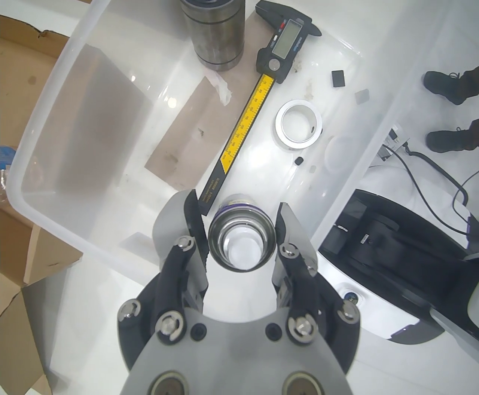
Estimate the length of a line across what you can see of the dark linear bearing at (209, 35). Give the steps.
True size: about 4.8 cm
Opposite edges: (189, 35), (244, 35)
Apparent size = 244 - 189 = 55 px
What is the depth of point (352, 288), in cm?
59.7
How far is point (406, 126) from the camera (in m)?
0.851
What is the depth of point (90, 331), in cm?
22.2
